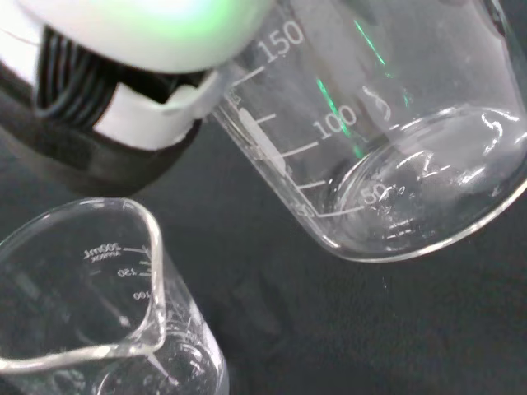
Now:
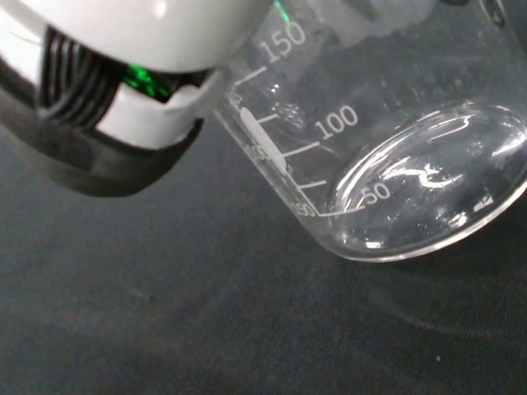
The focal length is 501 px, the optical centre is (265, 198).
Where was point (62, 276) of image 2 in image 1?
[188, 180]
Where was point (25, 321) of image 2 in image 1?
[171, 203]
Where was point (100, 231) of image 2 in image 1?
[208, 157]
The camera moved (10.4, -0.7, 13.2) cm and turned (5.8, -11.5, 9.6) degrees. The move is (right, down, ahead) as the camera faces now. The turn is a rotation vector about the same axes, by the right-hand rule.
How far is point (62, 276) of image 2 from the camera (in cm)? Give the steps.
Match in image 1: (188, 180)
Lens distortion: small
Corrected for the turn = (188, 180) rotated by (-5.8, 11.5, -9.6) degrees = (291, 235)
Disparity in x = 291 - 62 = 229 px
Pixels from centre = 291 - 265 = 26 px
Depth = (focal length · move right - pixels from centre · move ahead) / disparity = (501 · 10.4 - 26 · 13.2) / 229 = (5210.4 - 343.2) / 229 = 4867.2 / 229 = 21.3 cm
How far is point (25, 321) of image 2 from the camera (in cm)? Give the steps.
Match in image 1: (171, 203)
Lens distortion: small
Corrected for the turn = (171, 203) rotated by (-5.8, 11.5, -9.6) degrees = (278, 261)
Disparity in x = 278 - 25 = 253 px
Pixels from centre = 278 - 265 = 13 px
Depth = (focal length · move right - pixels from centre · move ahead) / disparity = (501 · 10.4 - 13 · 13.2) / 253 = (5210.4 - 171.6) / 253 = 5038.8 / 253 = 19.9 cm
